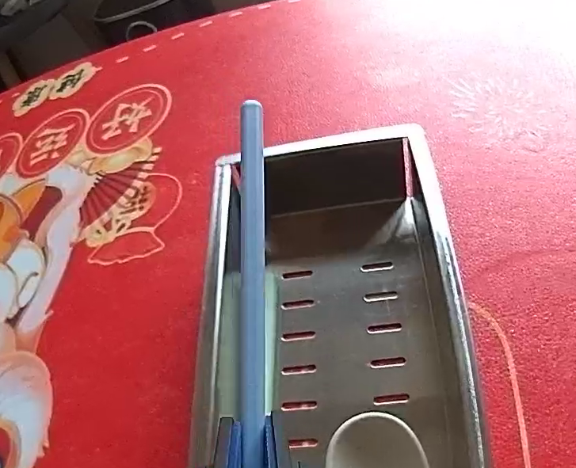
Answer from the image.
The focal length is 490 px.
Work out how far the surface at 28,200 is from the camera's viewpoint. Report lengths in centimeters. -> 32.5cm
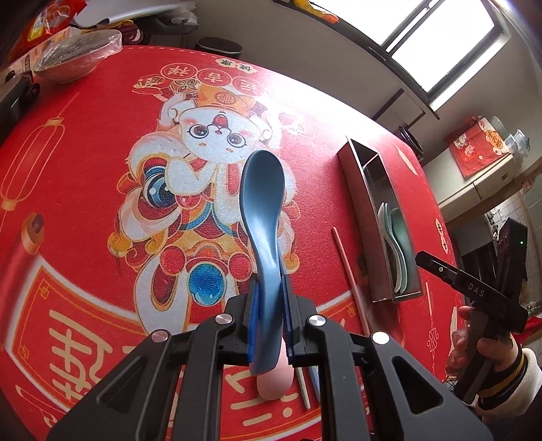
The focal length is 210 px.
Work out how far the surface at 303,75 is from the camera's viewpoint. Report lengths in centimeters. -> 104.6cm
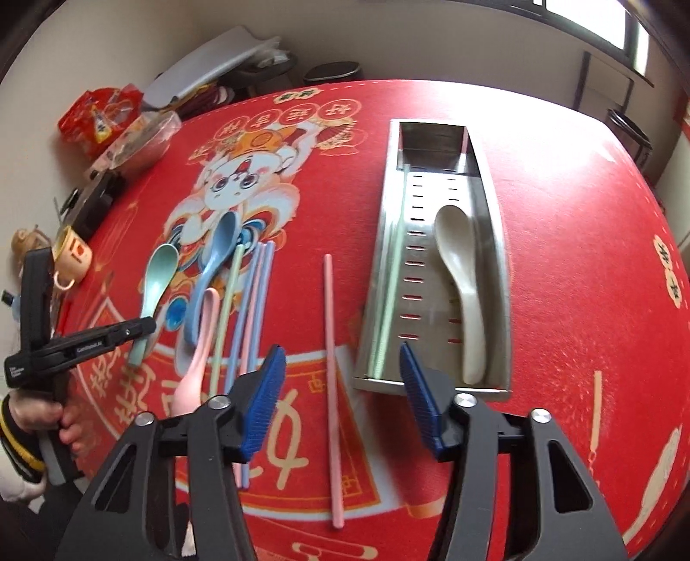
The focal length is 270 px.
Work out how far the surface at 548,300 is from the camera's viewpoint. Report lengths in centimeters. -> 17.9cm
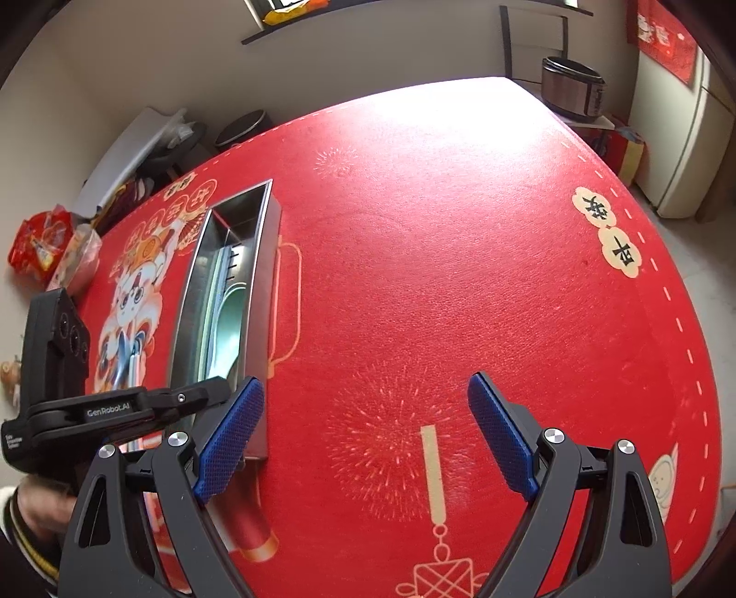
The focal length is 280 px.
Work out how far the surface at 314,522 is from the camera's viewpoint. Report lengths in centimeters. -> 16.0cm
